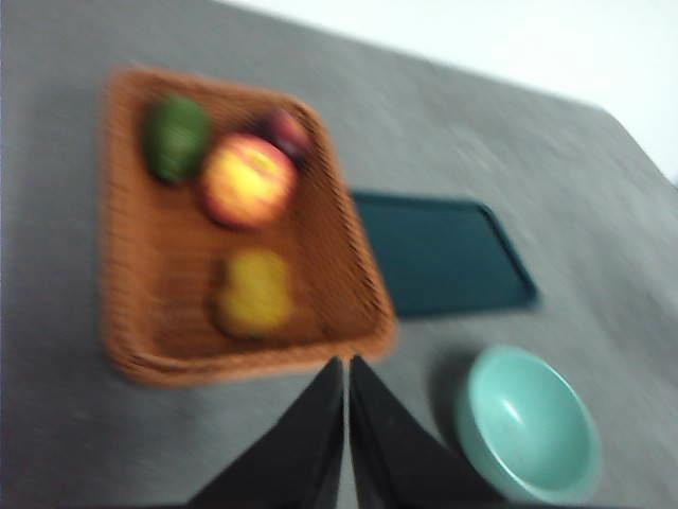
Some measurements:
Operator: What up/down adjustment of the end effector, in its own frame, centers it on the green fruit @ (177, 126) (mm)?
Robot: 32 millimeters up
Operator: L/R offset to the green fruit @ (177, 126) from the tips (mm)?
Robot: 138 millimeters to the left
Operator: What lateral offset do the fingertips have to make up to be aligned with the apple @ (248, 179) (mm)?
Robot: 78 millimeters to the left
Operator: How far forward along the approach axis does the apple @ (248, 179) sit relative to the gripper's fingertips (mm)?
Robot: 265 millimeters
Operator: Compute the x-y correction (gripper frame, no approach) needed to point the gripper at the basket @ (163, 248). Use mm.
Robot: 145 millimeters to the left / 57 millimeters down
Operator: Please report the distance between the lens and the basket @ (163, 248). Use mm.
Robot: 378 millimeters
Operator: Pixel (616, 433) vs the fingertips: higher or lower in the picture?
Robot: lower
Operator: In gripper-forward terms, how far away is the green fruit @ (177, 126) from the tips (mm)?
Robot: 296 millimeters
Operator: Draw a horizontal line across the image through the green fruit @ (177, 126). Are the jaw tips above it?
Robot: no
